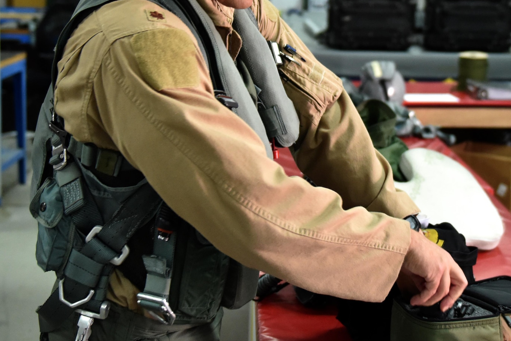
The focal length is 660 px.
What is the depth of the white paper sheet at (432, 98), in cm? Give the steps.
Opposite edges: (403, 98), (458, 98)
Actual size ≈ 29.9 cm
Apparent size = 458 - 403 = 55 px
Distance = focal length · actual size / apparent size = 660 · 29.9 / 55 = 358.8 cm
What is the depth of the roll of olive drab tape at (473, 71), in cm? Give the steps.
Opposite edges: (464, 51), (464, 89)
Actual size ≈ 22.0 cm
Apparent size = 89 - 51 = 38 px
Distance = focal length · actual size / apparent size = 660 · 22.0 / 38 = 382.1 cm
